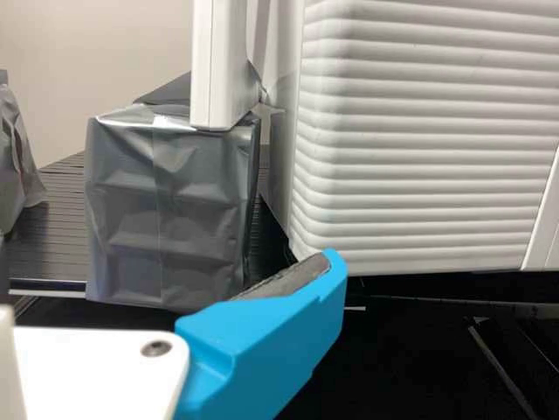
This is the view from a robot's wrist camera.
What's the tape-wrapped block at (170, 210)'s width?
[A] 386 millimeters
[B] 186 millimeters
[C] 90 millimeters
C
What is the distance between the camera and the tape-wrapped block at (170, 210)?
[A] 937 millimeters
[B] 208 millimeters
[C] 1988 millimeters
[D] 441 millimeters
B
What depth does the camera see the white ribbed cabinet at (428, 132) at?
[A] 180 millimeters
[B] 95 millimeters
A
